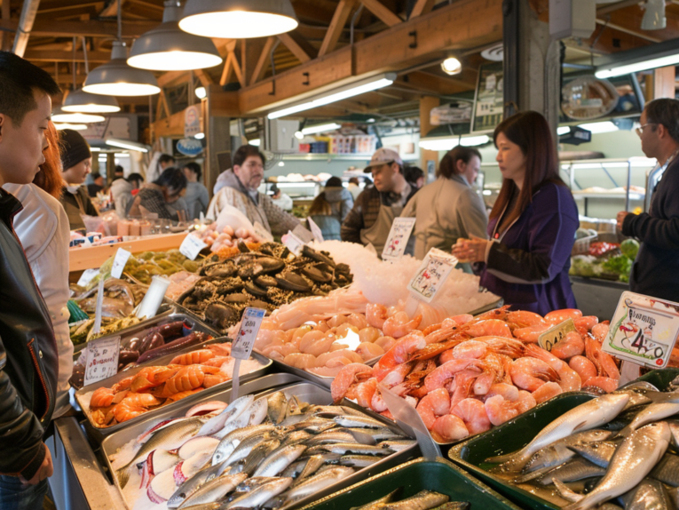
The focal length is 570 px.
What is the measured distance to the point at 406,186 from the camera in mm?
6755

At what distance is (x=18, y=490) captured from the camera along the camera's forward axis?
166 centimetres

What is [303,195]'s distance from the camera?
1561cm

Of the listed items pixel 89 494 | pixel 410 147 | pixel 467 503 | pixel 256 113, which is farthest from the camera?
pixel 410 147

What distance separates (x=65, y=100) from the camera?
22.9 feet

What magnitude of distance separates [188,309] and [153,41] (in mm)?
1750

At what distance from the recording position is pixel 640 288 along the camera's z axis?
394 centimetres

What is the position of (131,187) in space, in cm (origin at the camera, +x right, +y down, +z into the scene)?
(-405, -131, 1106)

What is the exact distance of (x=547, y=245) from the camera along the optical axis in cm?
307

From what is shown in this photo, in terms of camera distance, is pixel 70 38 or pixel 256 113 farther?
pixel 70 38

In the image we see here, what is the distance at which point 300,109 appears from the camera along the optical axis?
28.1ft

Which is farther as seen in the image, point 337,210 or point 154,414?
point 337,210

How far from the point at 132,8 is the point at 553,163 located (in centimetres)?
1053

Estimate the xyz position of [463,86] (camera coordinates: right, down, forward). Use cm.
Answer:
(208, -282, 974)

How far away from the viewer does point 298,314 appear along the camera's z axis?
2877 millimetres

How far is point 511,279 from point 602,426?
1716 millimetres

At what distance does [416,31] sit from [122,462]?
5.16 m

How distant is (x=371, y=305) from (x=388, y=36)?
434 cm

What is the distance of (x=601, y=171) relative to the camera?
40.1 ft

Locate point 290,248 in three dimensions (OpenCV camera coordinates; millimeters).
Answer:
(-342, -46, 3993)

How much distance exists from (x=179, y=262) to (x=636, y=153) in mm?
9675

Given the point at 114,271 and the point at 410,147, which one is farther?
the point at 410,147

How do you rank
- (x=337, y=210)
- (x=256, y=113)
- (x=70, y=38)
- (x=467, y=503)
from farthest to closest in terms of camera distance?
1. (x=70, y=38)
2. (x=256, y=113)
3. (x=337, y=210)
4. (x=467, y=503)
